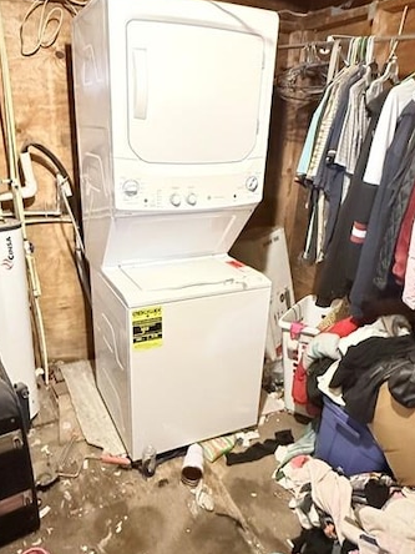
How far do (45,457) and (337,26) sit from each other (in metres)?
2.66

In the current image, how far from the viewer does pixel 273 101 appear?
2607 millimetres

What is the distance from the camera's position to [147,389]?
1623 millimetres

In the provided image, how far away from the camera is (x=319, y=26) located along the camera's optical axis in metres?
2.40

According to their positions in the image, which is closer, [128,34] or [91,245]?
[128,34]

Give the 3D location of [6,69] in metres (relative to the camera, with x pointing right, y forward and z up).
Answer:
(-0.92, 1.84, 0.93)

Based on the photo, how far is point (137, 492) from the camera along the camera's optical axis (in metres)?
1.65

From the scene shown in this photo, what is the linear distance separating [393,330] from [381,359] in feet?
0.91

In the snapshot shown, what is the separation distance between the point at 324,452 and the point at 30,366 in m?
1.43

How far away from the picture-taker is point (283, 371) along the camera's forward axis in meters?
2.25

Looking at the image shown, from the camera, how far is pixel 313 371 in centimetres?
185

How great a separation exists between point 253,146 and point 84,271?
46.3 inches

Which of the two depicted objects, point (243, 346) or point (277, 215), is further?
point (277, 215)

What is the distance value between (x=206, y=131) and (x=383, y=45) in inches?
42.7

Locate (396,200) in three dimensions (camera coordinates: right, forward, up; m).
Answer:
(0.68, 1.54, 0.27)

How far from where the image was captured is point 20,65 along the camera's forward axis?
1.93 meters

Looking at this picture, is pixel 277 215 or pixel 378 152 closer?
pixel 378 152

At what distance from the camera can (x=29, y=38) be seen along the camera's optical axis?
1914mm

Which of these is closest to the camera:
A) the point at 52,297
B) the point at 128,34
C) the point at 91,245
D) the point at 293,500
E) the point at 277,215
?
the point at 128,34

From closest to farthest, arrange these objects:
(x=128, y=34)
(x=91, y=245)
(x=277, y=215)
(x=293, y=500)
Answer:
(x=128, y=34) < (x=293, y=500) < (x=91, y=245) < (x=277, y=215)

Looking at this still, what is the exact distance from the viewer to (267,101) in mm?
1729

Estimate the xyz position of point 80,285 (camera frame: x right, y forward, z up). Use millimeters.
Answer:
(-764, 2361, -59)

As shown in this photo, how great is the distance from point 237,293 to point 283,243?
3.70 feet
